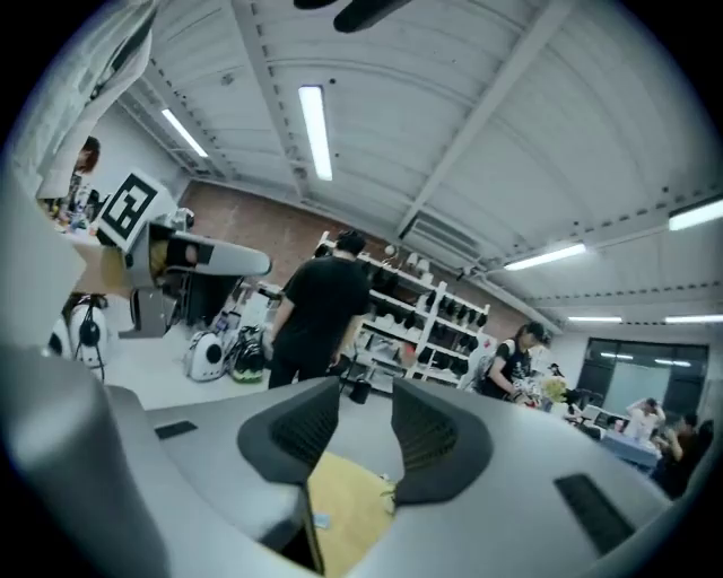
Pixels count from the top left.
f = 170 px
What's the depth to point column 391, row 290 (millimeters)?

Around 2532mm

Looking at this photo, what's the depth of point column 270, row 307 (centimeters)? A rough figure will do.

Around 256cm

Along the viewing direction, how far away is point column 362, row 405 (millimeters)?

Around 1988mm

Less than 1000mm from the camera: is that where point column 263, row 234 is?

No

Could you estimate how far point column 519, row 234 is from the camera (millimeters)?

Around 1877mm

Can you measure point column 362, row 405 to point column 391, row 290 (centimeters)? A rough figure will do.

Around 166cm

